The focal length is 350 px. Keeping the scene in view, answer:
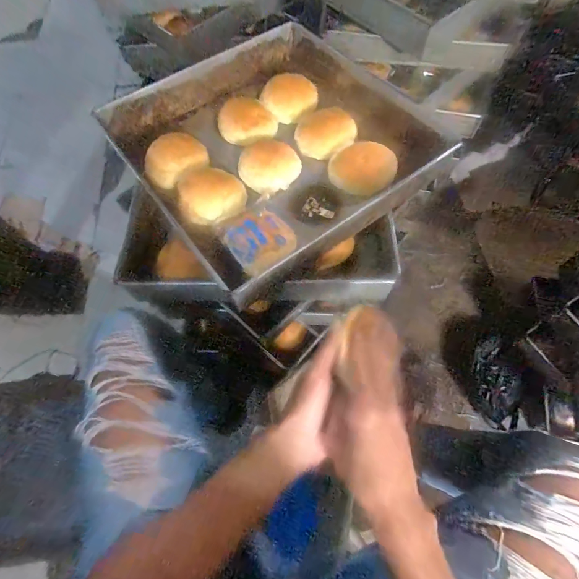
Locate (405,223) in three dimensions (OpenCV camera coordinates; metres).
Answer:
(0.366, -0.208, 1.093)

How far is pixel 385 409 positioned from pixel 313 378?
0.226 ft

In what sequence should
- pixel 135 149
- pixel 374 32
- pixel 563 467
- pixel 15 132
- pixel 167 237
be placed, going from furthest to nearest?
pixel 15 132, pixel 374 32, pixel 135 149, pixel 167 237, pixel 563 467

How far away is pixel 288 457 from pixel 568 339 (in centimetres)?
75.0

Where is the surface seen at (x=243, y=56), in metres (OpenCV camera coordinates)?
(-0.085, -0.428, 0.637)

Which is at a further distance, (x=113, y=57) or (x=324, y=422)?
(x=113, y=57)

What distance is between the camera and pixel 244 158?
21.98 inches

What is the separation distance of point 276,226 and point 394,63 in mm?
594

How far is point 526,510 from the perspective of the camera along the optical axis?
37.0 centimetres

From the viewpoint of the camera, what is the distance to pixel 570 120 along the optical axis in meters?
1.02

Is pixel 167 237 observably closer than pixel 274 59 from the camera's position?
Yes

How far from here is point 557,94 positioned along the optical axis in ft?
3.43

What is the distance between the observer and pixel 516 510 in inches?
14.60

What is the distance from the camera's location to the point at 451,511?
0.40 m

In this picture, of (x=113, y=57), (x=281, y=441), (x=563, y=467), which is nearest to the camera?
(x=281, y=441)

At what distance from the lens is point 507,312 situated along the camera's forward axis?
0.87 meters

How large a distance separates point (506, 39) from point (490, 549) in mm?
906

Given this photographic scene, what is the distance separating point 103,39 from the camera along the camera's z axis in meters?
1.71

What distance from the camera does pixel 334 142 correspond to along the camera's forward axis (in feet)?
1.90

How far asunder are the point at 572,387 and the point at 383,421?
695 millimetres

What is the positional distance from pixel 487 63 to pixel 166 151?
704mm

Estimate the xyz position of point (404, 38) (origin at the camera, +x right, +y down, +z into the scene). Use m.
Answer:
(0.250, -0.546, 0.752)

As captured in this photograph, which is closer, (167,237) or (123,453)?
(123,453)
